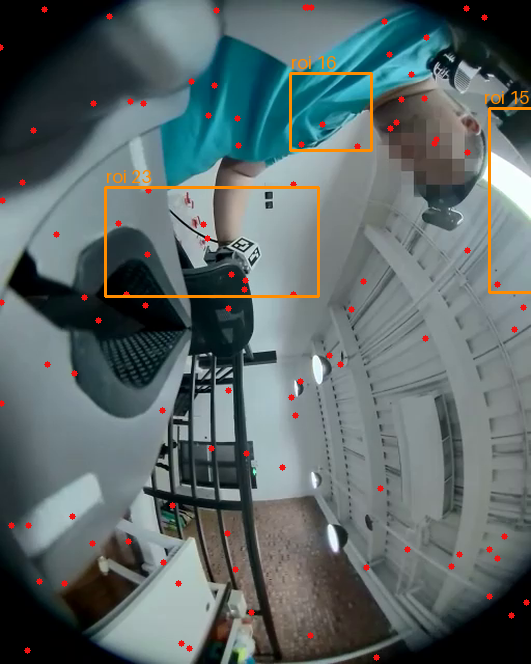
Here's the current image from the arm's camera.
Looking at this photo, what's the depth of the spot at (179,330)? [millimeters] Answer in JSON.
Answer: {"answer_mm": 95}
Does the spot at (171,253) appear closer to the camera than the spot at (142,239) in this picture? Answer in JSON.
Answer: {"answer": false}
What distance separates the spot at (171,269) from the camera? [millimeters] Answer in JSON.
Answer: {"answer_mm": 73}
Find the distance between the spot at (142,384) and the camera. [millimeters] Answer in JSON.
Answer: {"answer_mm": 53}
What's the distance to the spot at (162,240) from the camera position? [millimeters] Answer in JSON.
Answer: {"answer_mm": 61}
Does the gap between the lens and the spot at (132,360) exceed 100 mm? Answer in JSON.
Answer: {"answer": false}
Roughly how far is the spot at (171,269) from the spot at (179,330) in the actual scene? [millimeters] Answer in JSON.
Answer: {"answer_mm": 40}
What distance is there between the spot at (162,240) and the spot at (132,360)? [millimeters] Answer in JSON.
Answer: {"answer_mm": 61}
